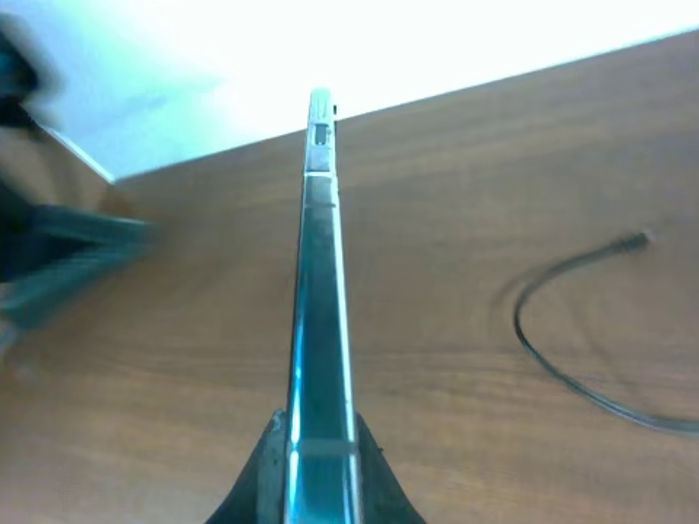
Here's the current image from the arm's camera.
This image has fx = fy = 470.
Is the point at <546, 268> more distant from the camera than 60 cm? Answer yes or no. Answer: No
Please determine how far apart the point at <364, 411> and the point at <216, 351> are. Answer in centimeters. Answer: 22.2 cm
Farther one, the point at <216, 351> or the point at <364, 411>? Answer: The point at <216, 351>
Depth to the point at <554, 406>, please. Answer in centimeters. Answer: 35.9 cm
